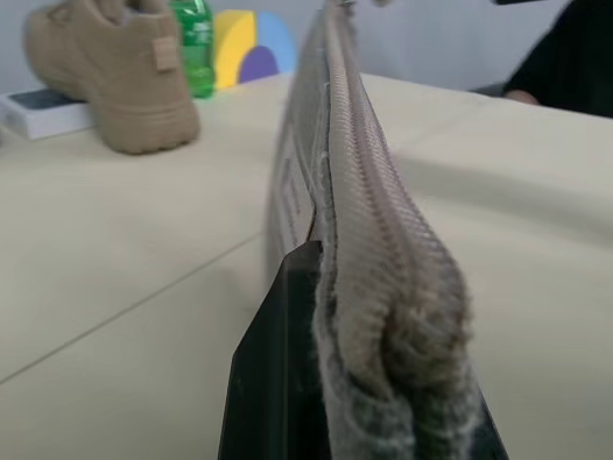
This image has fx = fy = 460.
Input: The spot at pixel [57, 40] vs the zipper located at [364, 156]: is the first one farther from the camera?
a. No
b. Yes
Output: b
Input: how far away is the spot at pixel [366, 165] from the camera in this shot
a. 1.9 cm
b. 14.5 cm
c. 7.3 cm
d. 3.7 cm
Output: c
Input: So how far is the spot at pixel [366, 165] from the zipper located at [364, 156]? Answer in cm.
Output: 0.3 cm
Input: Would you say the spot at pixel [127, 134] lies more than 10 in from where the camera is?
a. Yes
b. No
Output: a
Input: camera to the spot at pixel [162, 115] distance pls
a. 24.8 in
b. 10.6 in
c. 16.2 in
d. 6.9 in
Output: c
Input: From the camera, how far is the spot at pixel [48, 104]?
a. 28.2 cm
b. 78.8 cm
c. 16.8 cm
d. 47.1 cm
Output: d
